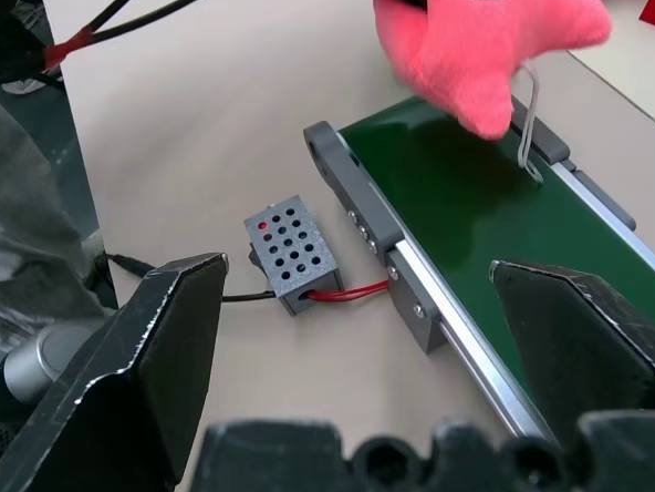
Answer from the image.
[INFO] depth margin pixel 299,109 over pixel 316,253: 9.8 centimetres
[INFO] more distant: pixel 443,90 or pixel 392,129: pixel 392,129
[INFO] pixel 554,151 distance from pixel 443,248: 8.1 centimetres
[INFO] camera-to-pixel 443,248 distance: 20.6 centimetres
[INFO] pixel 509,233 range from camera: 20.6 centimetres
[INFO] range pixel 316,253 to pixel 392,129: 8.3 centimetres
[INFO] pixel 443,90 / pixel 509,233 distance: 7.4 centimetres
[INFO] pixel 554,151 distance from lens: 22.2 centimetres
